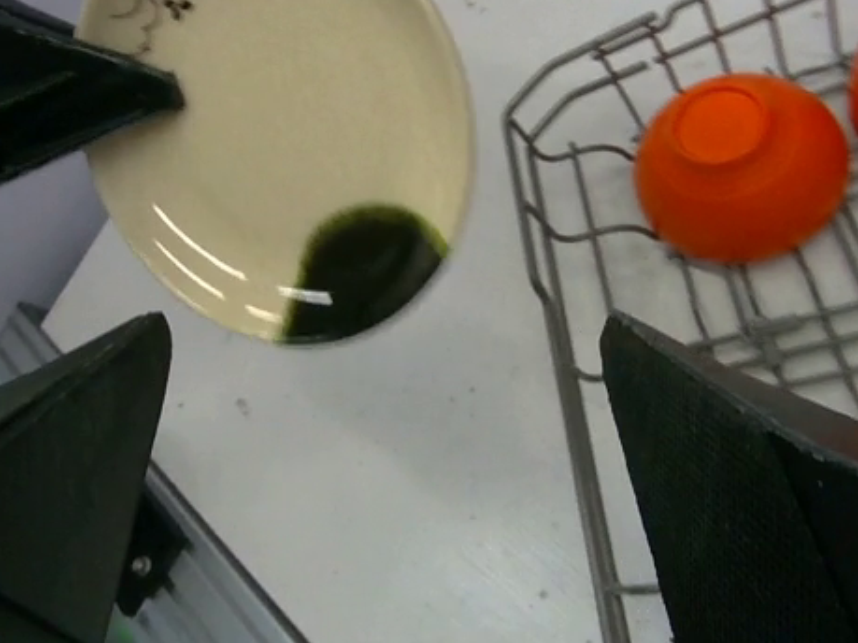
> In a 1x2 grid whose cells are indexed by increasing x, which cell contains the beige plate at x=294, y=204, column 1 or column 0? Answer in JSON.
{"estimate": "column 0"}
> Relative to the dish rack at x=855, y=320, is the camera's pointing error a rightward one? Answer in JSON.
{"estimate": "no"}
